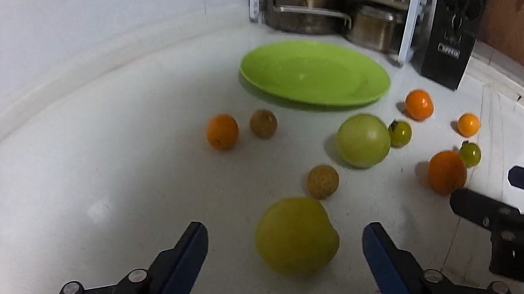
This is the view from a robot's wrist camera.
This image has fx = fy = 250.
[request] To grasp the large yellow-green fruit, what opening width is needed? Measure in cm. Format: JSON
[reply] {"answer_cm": 4.6}
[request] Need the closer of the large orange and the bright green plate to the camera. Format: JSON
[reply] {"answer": "large orange"}
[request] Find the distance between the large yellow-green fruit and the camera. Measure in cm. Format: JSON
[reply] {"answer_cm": 13.3}
